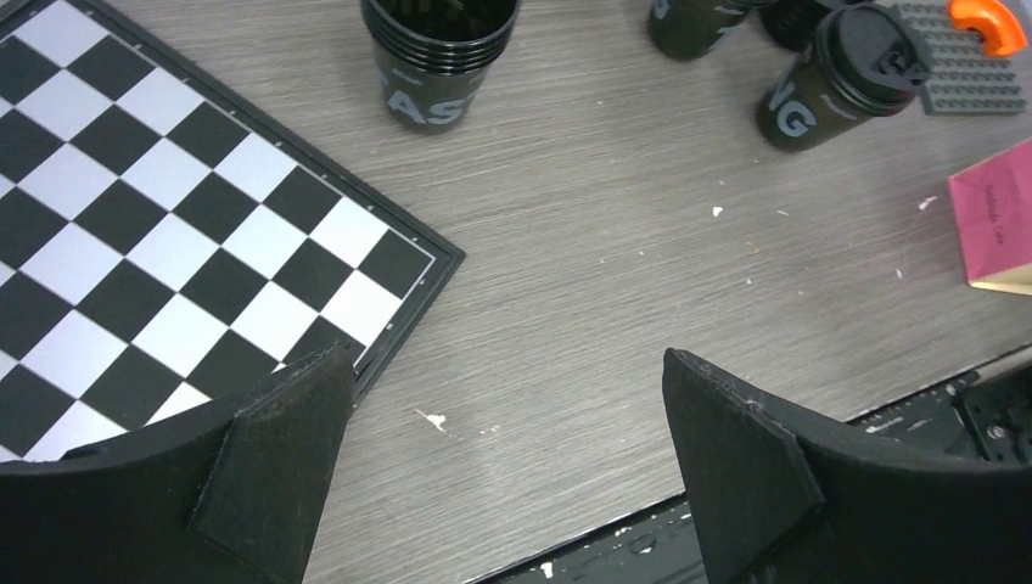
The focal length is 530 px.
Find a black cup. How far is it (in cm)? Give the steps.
Position in the image: (851, 82)
Opposite edges: (800, 54), (880, 116)
Apparent size = sqrt((880 - 800)^2 + (116 - 54)^2) = 101 px
True size ≈ 7.4 cm
Depth = focal length * true size / apparent size = 530 * 7.4 / 101 = 38.8 cm
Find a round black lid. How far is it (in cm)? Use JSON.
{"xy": [879, 49], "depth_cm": 37.8}
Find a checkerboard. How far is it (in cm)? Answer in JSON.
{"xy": [206, 254], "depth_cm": 31.0}
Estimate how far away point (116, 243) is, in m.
0.30
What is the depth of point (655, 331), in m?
0.39
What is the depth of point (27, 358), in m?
0.28
